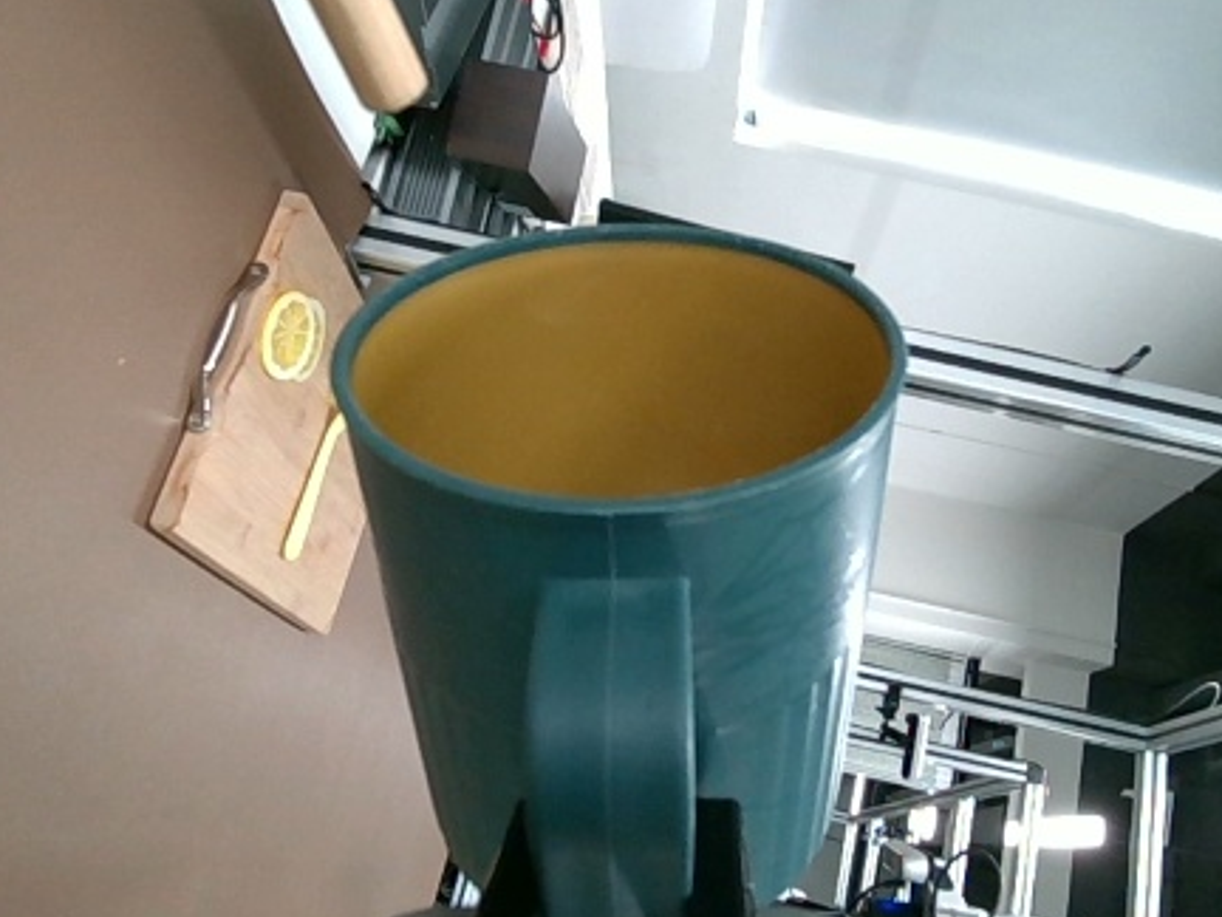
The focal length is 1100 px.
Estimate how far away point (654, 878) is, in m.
0.120
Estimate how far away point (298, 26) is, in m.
0.691
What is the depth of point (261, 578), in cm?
77.9
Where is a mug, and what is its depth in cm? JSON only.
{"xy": [620, 425], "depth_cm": 19.3}
